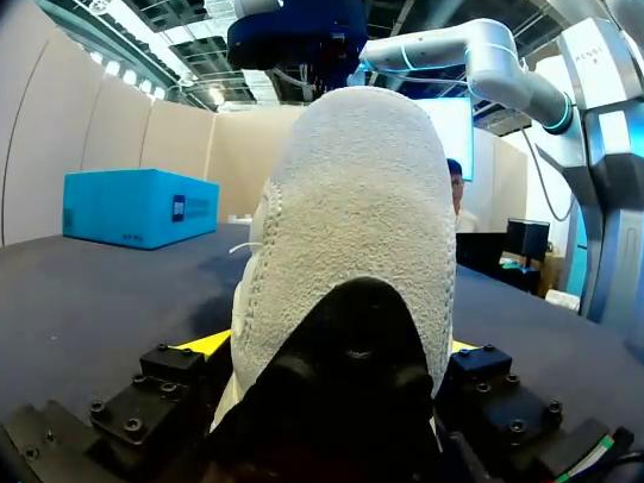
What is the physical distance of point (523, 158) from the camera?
2.14 meters

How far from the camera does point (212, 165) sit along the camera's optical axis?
239.2 cm

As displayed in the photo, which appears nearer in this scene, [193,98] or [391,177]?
[391,177]

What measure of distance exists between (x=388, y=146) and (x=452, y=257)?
0.05 metres

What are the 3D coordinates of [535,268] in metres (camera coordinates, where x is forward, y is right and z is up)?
(1.801, 2.081, -0.271)

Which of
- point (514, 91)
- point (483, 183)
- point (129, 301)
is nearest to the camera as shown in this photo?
point (129, 301)

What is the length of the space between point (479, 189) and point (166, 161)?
3.07 meters

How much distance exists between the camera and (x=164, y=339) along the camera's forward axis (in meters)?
0.14

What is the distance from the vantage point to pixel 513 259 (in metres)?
2.15

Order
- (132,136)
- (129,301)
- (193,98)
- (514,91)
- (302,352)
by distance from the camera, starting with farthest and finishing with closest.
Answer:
(193,98) → (132,136) → (514,91) → (129,301) → (302,352)

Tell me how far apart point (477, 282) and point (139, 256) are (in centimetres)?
56.8

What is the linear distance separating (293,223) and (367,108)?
0.174 feet

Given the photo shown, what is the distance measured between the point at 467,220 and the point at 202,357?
60.92 inches

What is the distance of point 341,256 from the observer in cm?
7.9

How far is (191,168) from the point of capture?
2280 millimetres

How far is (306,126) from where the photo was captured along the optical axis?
0.294 ft

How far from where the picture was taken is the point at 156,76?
3.76 meters

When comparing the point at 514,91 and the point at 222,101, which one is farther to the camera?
the point at 222,101

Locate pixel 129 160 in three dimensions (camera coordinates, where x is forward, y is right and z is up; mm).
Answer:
(1714, -1770, 736)

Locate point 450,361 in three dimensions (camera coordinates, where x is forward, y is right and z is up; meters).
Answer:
(0.081, 0.050, -0.047)

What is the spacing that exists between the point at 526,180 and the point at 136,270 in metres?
3.40

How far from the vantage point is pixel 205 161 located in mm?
2391

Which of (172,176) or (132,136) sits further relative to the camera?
(132,136)
